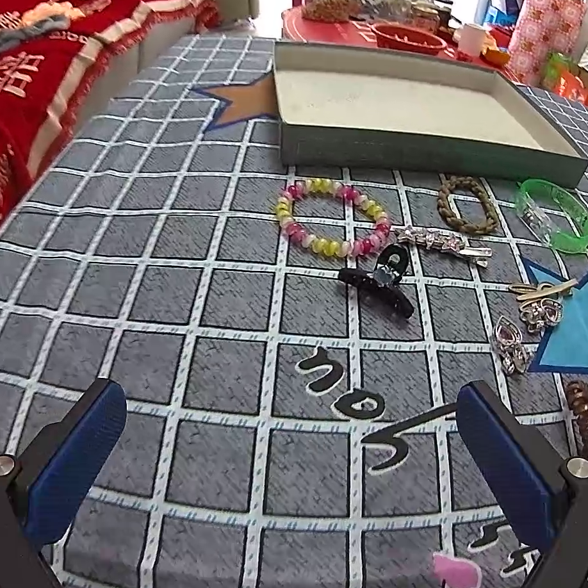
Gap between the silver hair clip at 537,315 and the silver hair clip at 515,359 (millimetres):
10
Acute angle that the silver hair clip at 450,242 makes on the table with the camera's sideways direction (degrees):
12
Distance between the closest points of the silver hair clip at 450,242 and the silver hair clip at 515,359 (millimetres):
45
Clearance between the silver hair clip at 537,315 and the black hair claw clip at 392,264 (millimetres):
73
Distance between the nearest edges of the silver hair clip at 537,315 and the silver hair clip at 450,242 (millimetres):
36
